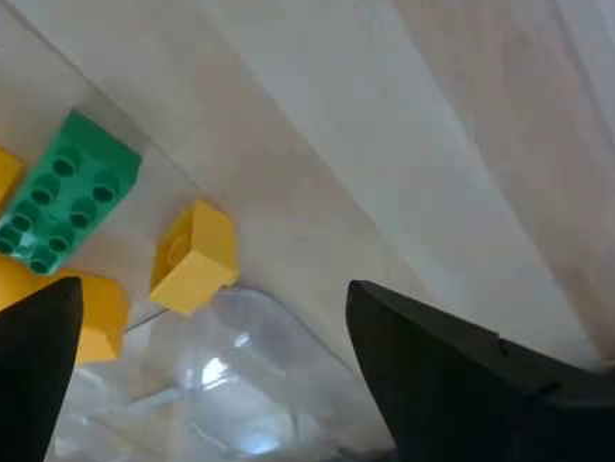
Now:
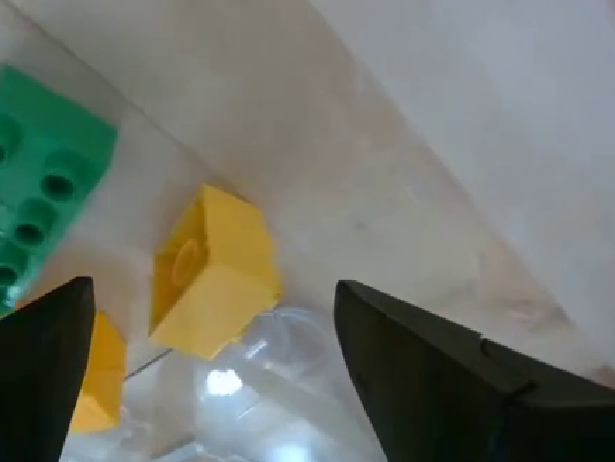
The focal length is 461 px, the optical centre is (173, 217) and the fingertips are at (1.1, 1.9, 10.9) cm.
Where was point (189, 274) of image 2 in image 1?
[178, 257]
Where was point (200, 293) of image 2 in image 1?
[183, 270]
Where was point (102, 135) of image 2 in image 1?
[132, 163]
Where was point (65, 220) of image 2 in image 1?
[103, 214]
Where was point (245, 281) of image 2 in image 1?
[214, 264]
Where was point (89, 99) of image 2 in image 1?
[125, 136]
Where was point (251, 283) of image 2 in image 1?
[218, 267]
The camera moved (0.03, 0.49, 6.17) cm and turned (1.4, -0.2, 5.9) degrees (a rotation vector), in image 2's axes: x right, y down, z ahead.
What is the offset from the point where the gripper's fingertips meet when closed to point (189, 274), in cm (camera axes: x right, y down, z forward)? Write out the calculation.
Same point in image 1: (178, 257)
Lens distortion: small
Corrected for the turn = (178, 257) rotated by (-1.4, 0.2, -5.9) degrees = (184, 268)
Shift in y = 268 − 274 = -6 px, too small to triangulate
Depth ≈ 11.4 cm
Right of the camera = (x − centre x) × depth ÷ focal length = (189 − 173) × 11.4 ÷ 461 = 0.4 cm
Down from the camera = (y − centre y) × depth ÷ focal length = (274 − 217) × 11.4 ÷ 461 = 1.4 cm
From the fingertips = (right, down, depth) − fingertips = (0.4, 1.4, 11.4) − (1.1, 1.9, 10.9) = (-0.7, -0.5, 0.5) cm
If I closed now, would that point be between the fingertips? maybe
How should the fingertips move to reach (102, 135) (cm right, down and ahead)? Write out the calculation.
Same point in image 1: (132, 163)
Lens distortion: small
Corrected for the turn = (132, 163) rotated by (-1.4, 0.2, -5.9) degrees = (129, 179)
Shift in y = 179 − 135 = 44 px
Pixels from centre = 179 − 217 = -38 px
Depth = (focal length × move down − pixels from centre × move ahead) ÷ shift = (461 × 0.49 − (-38) × 6.17) ÷ 44 = (225.89 − (-234.46)) ÷ 44 = 460.35 ÷ 44 = 10.5 cm
Right of the camera = (x − centre x) × depth ÷ focal length = (102 − 173) × 10.5 ÷ 461 = -1.6 cm
Down from the camera = (y − centre y) × depth ÷ focal length = (135 − 217) × 10.5 ÷ 461 = -1.9 cm
From the fingertips = (right, down, depth) − fingertips = (-1.6, -1.9, 10.5) − (1.1, 1.9, 10.9) = (-2.7, -3.8, -0.4) cm
If I closed now, would that point be between the fingertips? no
